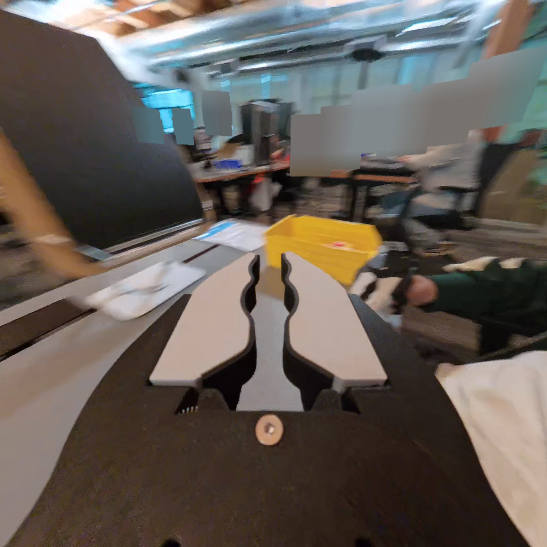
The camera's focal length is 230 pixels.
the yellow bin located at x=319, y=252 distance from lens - 58 cm
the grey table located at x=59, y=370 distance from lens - 37 cm
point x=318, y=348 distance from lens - 7 cm
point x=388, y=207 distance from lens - 219 cm
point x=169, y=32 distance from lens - 465 cm
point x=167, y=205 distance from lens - 49 cm
